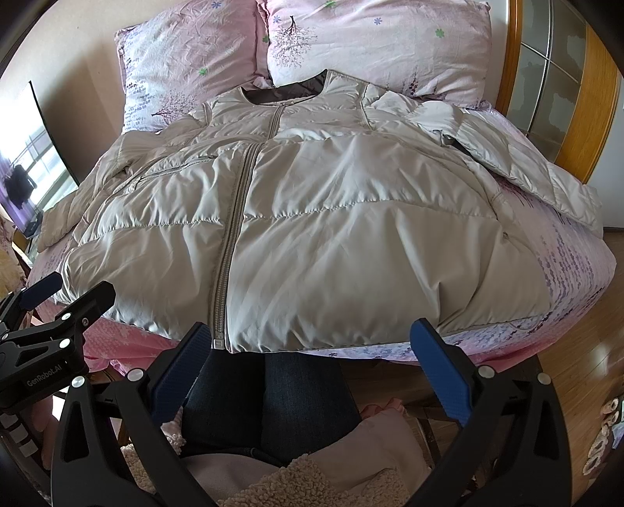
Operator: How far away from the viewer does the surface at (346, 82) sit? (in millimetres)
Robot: 391 millimetres
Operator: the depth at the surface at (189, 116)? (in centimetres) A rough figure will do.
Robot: 43 centimetres
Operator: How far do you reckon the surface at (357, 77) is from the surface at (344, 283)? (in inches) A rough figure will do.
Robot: 19 inches
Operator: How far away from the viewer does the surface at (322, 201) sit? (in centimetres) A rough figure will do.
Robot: 17 centimetres
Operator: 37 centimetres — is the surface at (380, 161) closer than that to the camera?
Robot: yep
